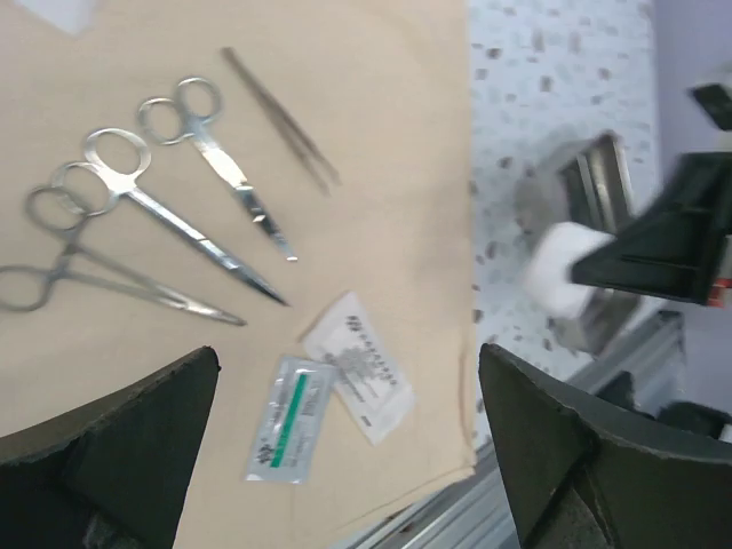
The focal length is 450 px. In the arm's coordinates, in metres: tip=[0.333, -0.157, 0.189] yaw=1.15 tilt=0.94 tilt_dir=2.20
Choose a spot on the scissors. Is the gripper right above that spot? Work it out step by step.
Scissors: pixel (195, 125)
Going straight down, the gripper lands at: (208, 299)
Error right in the picture: about -0.006 m
Error up in the picture: about 0.111 m
Picture right, in the arm's axes = (cos(yaw), sin(yaw)) = (cos(1.15), sin(1.15)) = (0.408, 0.913)
Picture up, in the arm's axes = (-sin(yaw), cos(yaw)) = (-0.913, 0.408)
Move = error right * picture right + error up * picture up = -0.006 * (0.408, 0.913) + 0.111 * (-0.913, 0.408) = (-0.104, 0.040) m
New position = tip + move = (0.333, -0.157) + (-0.104, 0.040) = (0.229, -0.117) m
Length of the move = sqrt((-0.104)^2 + 0.040^2) = 0.111 m
Lined up (within 0.02 m)? 0.111 >= 0.02, so no
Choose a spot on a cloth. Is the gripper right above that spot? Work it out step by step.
Cloth: pixel (370, 74)
Going straight down, the gripper lands at: (208, 299)
Error right in the picture: about 0.127 m
Error up in the picture: about 0.171 m
Picture right, in the arm's axes = (cos(yaw), sin(yaw)) = (cos(1.15), sin(1.15)) = (0.408, 0.913)
Picture up, in the arm's axes = (-sin(yaw), cos(yaw)) = (-0.913, 0.408)
Move = error right * picture right + error up * picture up = 0.127 * (0.408, 0.913) + 0.171 * (-0.913, 0.408) = (-0.104, 0.186) m
New position = tip + move = (0.333, -0.157) + (-0.104, 0.186) = (0.229, 0.029) m
Length of the move = sqrt((-0.104)^2 + 0.186^2) = 0.213 m
Lined up (within 0.02 m)? 0.213 >= 0.02, so no
